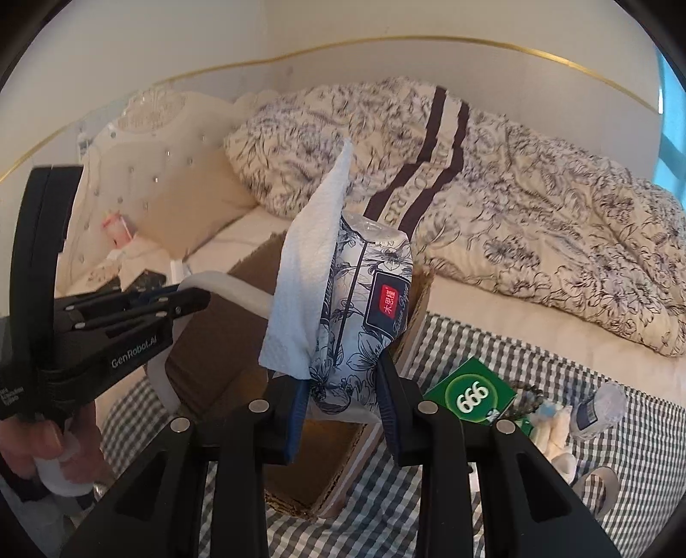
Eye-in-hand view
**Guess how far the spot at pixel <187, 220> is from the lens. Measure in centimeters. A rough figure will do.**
67 cm

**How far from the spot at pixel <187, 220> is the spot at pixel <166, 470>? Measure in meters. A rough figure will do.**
0.79 m

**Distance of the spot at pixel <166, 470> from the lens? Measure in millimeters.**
44 mm

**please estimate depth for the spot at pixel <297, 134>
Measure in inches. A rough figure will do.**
27 in

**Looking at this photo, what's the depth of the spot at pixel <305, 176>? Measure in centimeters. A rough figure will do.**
69 cm

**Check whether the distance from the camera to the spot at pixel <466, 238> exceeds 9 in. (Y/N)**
Y

